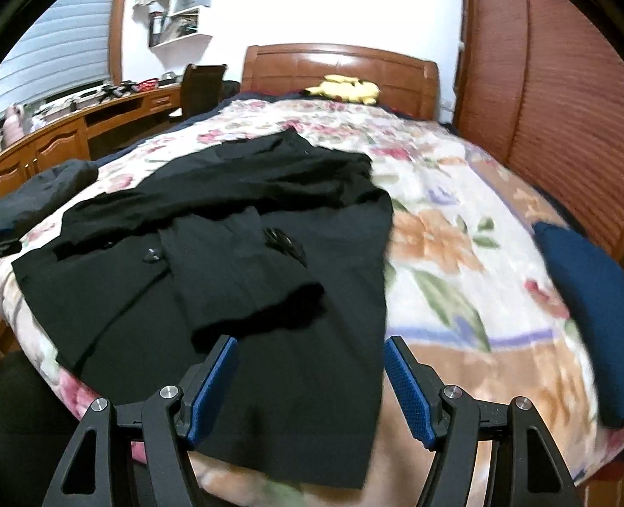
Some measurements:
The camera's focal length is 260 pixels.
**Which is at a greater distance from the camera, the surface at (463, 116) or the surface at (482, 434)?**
The surface at (463, 116) sits farther back.

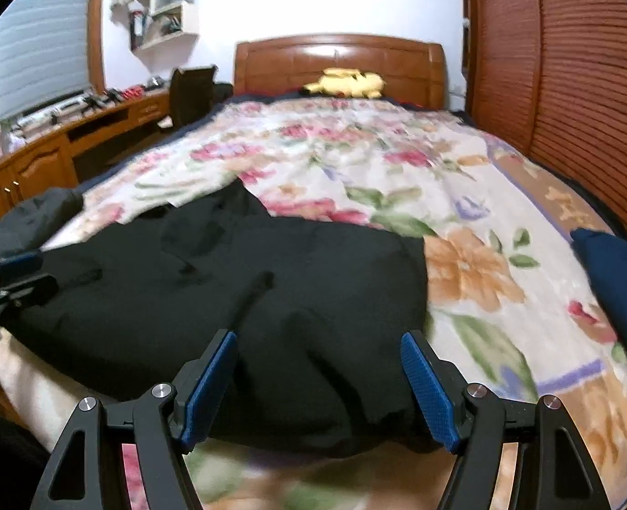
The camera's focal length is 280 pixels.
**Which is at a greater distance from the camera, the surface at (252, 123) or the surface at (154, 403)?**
The surface at (252, 123) sits farther back.

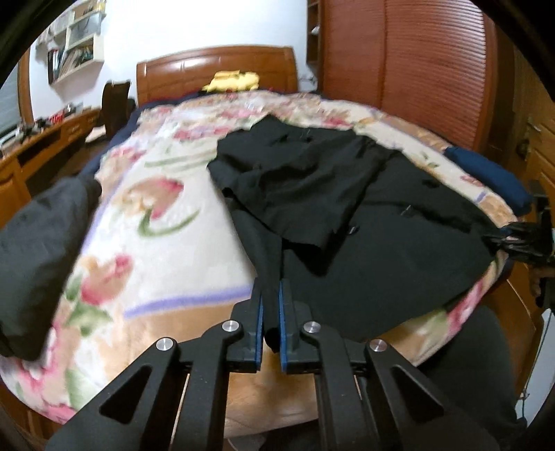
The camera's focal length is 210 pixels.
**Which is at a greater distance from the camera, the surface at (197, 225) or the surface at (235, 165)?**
The surface at (235, 165) sits farther back.

